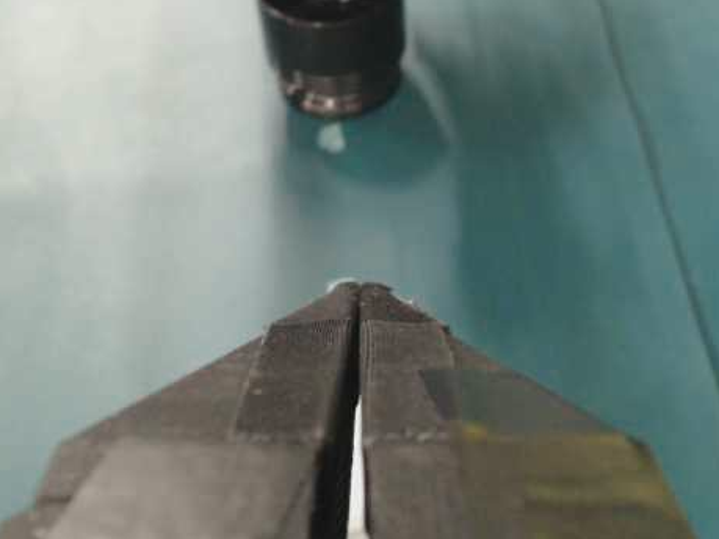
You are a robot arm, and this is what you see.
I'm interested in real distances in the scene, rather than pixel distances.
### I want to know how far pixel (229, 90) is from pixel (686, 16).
25.1 cm

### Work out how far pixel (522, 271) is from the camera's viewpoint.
43.8 cm

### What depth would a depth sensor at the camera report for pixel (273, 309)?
43.5 cm

